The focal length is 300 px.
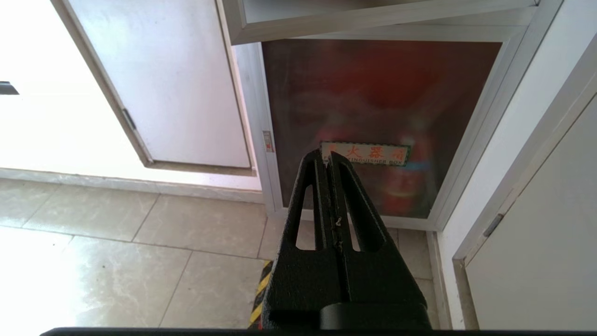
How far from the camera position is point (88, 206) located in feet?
4.943

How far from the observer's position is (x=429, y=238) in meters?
1.257

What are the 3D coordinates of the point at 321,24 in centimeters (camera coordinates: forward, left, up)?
(54.3, -3.5, 25.9)

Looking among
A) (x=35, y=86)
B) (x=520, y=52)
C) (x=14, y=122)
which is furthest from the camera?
(x=14, y=122)

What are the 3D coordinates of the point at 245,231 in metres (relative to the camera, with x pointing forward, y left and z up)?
(1.383, 0.256, -0.286)

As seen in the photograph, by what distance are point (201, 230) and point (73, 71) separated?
81.0 centimetres

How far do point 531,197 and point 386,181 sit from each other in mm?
412

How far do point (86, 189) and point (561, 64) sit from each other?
194.6 cm

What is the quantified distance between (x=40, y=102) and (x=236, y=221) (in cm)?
96.6

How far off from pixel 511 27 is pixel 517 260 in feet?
1.699

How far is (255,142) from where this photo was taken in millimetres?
985

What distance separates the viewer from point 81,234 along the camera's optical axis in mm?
1402

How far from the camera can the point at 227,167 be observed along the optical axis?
55.30 inches

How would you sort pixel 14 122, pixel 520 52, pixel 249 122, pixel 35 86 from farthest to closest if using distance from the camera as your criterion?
pixel 14 122, pixel 35 86, pixel 249 122, pixel 520 52

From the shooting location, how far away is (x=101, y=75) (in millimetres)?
1144

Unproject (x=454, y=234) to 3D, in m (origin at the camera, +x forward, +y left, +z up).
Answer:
(1.020, -0.517, -0.221)

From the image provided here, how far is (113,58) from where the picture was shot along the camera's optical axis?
109.1 cm

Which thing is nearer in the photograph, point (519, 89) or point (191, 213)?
point (519, 89)

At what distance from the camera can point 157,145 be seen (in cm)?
137.6

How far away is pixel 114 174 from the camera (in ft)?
5.015

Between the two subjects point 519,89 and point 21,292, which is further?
point 21,292

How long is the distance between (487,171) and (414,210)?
32.3 centimetres

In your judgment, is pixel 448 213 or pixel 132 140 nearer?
pixel 448 213
